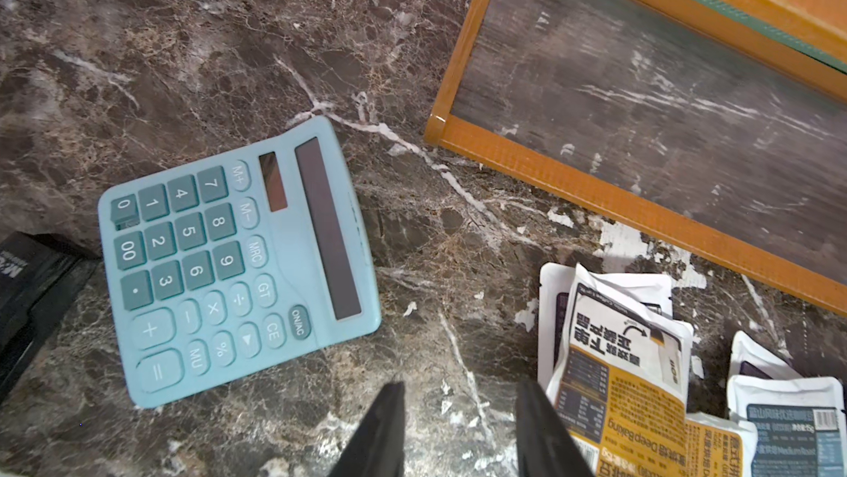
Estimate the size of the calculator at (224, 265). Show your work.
Physical size ≈ 14.4 cm
Edge pixels: (111, 304), (361, 219)
Apparent size = √((361 − 111)² + (304 − 219)²) = 264 px
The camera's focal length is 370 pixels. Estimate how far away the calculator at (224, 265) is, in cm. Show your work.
Distance = focal length × physical size / apparent size = 370 × 14.4 / 264 = 20.2 cm
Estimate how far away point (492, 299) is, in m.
0.251
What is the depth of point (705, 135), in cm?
30.4
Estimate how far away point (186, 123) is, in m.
0.236
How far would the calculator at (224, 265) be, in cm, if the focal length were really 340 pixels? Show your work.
Distance = focal length × physical size / apparent size = 340 × 14.4 / 264 = 18.5 cm
